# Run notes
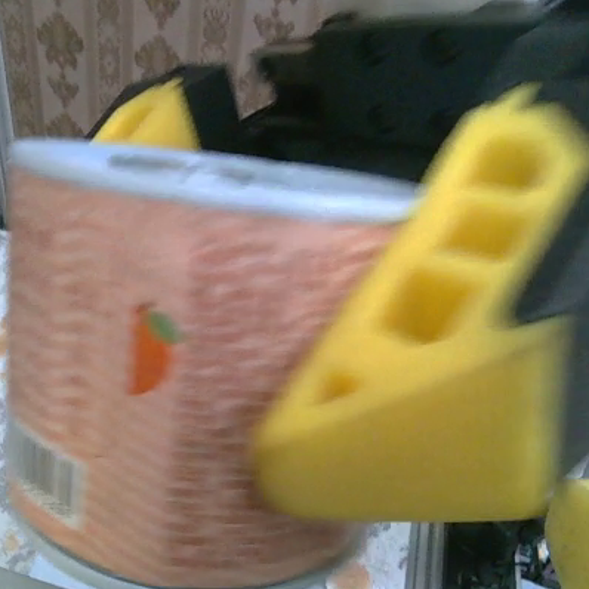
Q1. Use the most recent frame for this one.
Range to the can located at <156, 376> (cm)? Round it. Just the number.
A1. 8

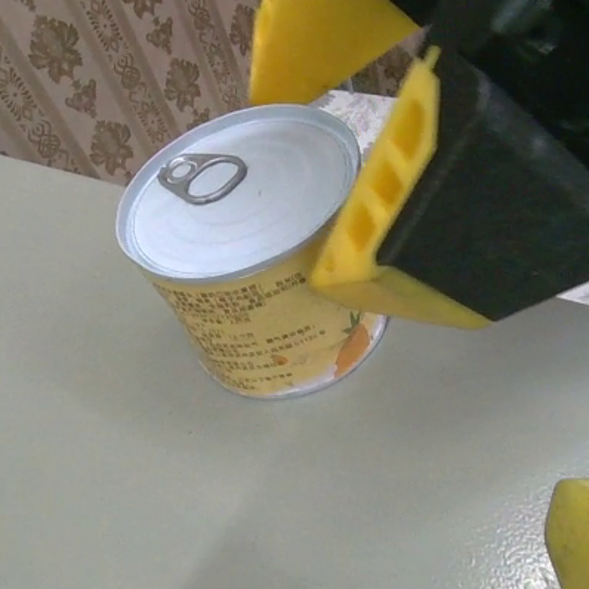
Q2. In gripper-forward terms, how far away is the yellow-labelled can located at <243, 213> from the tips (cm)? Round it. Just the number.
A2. 9

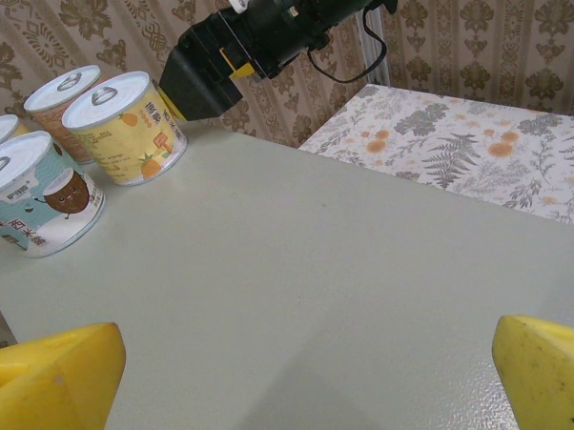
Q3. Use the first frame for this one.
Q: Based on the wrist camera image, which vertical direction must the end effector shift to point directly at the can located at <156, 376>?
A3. up

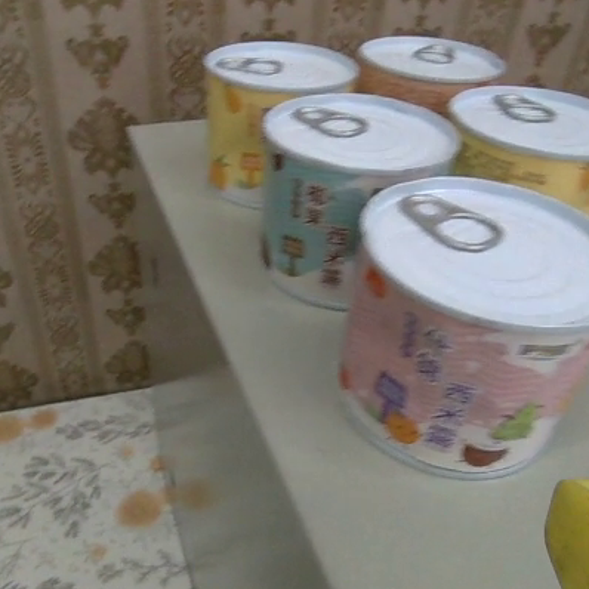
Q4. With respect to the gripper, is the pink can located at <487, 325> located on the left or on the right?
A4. right

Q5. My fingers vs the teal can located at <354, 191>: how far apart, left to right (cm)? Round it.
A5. right: 3

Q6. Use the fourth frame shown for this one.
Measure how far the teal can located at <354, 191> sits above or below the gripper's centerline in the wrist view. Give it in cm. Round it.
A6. up: 2

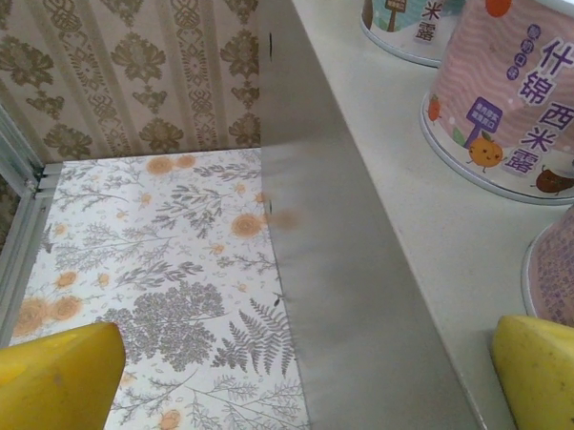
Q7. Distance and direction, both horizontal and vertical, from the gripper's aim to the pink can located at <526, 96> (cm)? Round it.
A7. right: 6, up: 5

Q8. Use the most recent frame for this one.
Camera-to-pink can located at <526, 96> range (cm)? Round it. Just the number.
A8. 10

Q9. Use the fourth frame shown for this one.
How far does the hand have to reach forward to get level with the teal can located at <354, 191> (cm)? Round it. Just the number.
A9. 13

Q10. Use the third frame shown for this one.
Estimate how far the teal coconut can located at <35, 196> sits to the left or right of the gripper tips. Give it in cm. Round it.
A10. left: 18

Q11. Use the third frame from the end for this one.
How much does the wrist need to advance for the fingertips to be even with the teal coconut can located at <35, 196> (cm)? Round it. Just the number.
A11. 16

